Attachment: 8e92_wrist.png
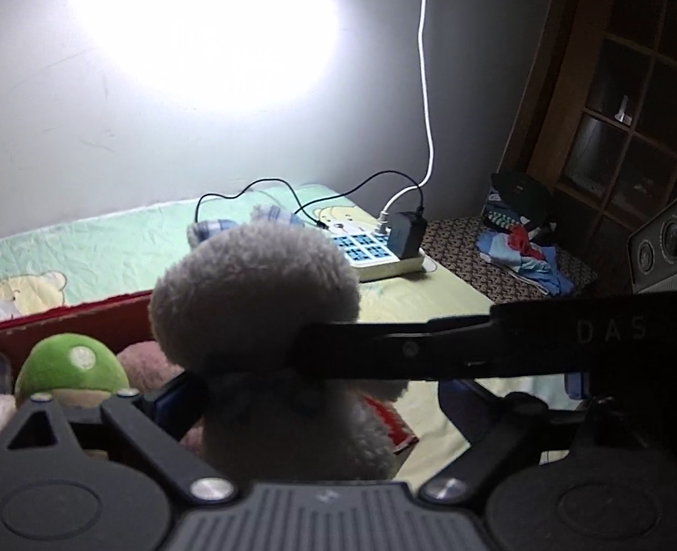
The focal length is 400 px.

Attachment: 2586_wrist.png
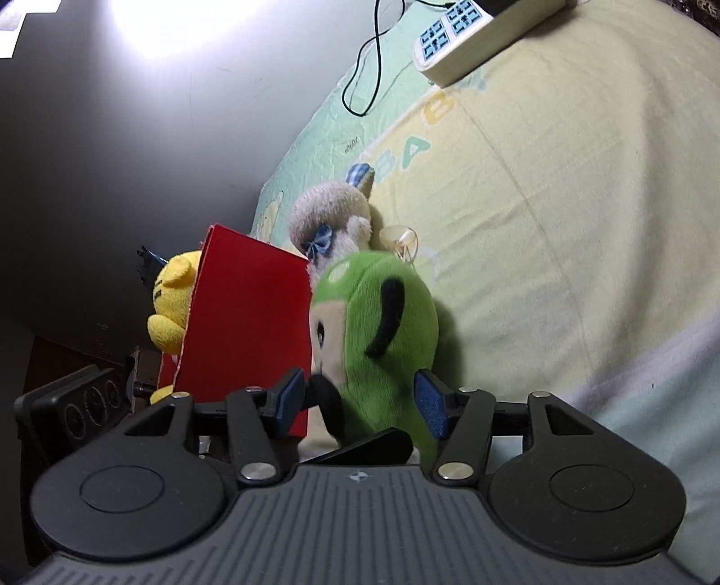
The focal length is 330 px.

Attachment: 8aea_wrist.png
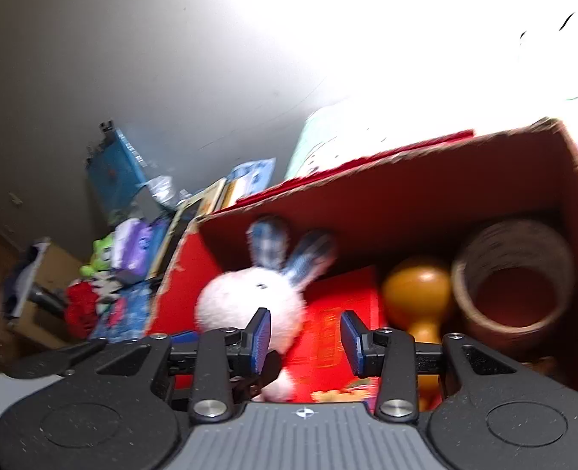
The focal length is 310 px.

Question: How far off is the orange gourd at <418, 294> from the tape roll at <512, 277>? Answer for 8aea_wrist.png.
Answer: 8.4 centimetres.

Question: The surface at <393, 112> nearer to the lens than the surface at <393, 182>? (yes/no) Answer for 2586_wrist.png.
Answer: No.

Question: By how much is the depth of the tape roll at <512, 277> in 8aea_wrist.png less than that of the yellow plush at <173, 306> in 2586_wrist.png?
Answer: 7.2 centimetres.

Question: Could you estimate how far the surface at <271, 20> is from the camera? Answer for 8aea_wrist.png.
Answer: 47.1 centimetres.

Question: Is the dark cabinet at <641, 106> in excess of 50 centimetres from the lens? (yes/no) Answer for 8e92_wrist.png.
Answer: Yes.

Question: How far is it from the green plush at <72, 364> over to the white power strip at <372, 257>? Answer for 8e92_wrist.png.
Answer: 47.9 centimetres.

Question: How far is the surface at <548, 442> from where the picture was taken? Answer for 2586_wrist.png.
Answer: 6.1 centimetres.

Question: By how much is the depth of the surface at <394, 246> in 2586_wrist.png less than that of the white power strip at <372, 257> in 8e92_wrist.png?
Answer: 33.7 centimetres.

